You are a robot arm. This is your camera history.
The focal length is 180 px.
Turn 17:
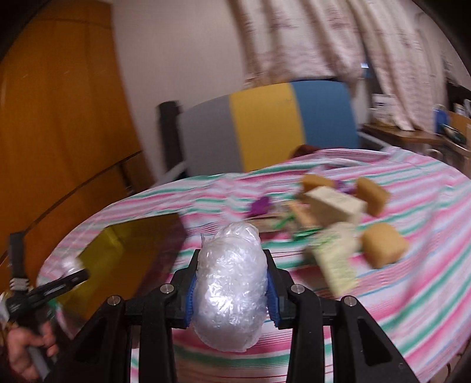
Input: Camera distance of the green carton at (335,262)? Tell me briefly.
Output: I'd say 16.4 centimeters.
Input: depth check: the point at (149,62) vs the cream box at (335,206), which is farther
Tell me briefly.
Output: That's the point at (149,62).
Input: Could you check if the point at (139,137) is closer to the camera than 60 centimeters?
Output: No.
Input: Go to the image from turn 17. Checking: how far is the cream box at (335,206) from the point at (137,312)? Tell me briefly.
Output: I'd say 27.9 centimeters.
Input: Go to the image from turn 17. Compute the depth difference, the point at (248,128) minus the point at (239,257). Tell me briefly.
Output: It's 88.6 centimeters farther away.
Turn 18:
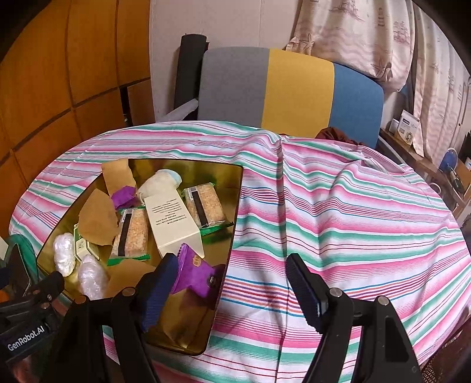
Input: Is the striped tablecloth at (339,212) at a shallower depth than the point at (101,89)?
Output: Yes.
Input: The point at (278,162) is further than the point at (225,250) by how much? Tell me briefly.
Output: 15.4 centimeters more distance.
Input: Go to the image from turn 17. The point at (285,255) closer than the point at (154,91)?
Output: Yes.
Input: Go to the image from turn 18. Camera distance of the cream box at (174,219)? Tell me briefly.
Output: The depth is 20.4 centimeters.
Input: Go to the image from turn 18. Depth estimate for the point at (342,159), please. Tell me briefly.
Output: 43.1 centimeters or so.
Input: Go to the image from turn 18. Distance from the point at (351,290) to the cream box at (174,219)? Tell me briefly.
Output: I'd say 25.0 centimeters.
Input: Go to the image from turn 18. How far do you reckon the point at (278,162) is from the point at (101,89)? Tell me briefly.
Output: Just about 100.6 centimeters.
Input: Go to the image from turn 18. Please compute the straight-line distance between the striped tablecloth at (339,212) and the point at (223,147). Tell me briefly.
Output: approx 30.8 centimeters
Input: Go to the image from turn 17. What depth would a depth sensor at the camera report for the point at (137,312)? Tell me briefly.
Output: The point at (137,312) sits about 6.3 centimeters away.
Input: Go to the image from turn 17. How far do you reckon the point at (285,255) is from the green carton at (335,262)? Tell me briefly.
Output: Close to 9.8 centimeters.
